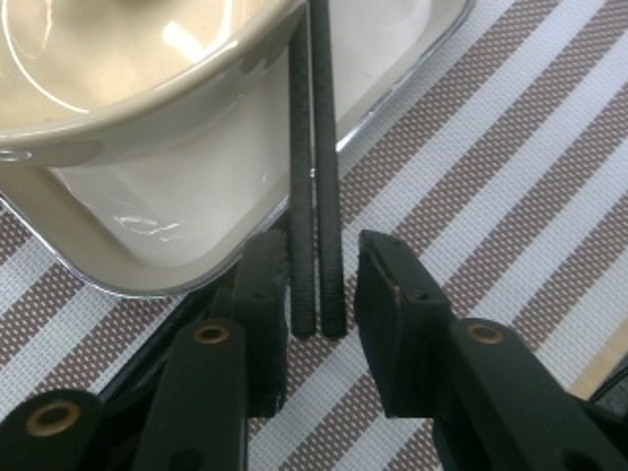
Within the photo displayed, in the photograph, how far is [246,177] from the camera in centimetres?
13.3

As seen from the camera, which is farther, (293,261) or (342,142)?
(342,142)

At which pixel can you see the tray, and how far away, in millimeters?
[110,281], 109 millimeters

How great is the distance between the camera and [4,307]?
122 mm

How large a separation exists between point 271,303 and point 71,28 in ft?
0.35

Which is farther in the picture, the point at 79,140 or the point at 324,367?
the point at 324,367

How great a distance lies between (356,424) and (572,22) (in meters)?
0.15

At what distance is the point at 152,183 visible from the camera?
0.426 ft

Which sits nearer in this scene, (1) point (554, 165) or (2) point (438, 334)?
(2) point (438, 334)

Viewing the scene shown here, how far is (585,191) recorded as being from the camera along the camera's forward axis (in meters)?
0.14

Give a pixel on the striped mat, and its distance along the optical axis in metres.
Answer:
[503,197], 0.141 metres

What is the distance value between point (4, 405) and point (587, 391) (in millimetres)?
176

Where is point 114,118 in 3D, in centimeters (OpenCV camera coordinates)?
(-3.0, -1.8, 6.2)

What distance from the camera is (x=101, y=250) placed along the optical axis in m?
0.12

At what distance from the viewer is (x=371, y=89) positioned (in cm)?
13.9

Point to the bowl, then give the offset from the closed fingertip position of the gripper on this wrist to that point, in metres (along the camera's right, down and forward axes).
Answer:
(65, 81), offset (-0.071, -0.051, 0.004)

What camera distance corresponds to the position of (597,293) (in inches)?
5.54

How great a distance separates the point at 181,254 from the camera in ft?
0.42

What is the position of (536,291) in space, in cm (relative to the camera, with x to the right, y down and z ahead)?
(6.9, 1.8, 13.9)
